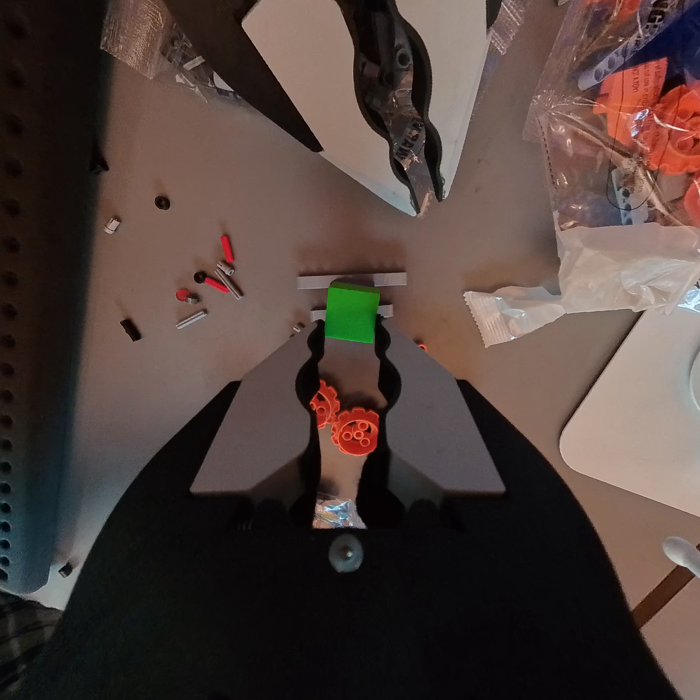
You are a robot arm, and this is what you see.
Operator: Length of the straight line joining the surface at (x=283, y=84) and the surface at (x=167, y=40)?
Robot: about 12.9 centimeters
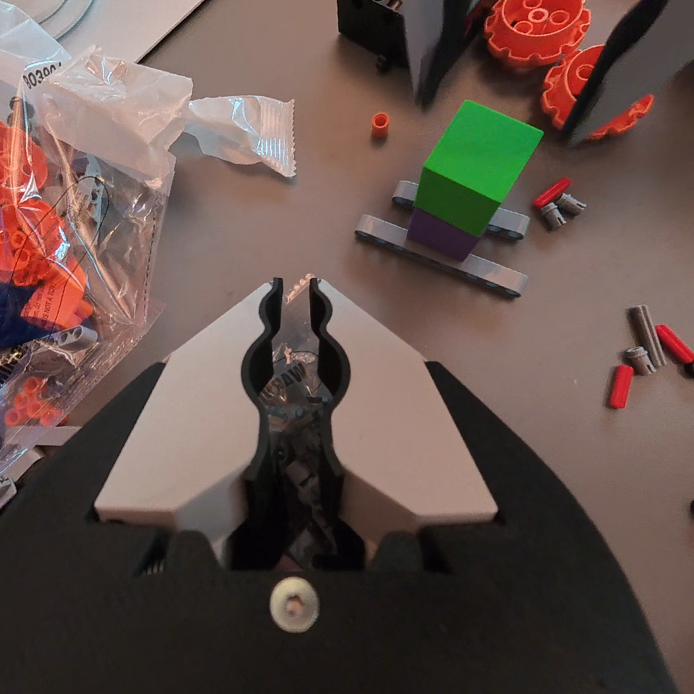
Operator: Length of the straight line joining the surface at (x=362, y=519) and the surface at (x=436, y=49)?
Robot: about 10.8 centimeters
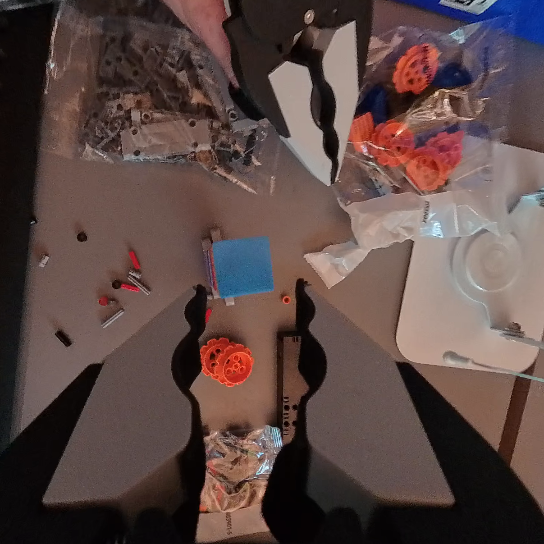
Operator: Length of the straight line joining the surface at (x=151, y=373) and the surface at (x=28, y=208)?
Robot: about 28.2 centimeters
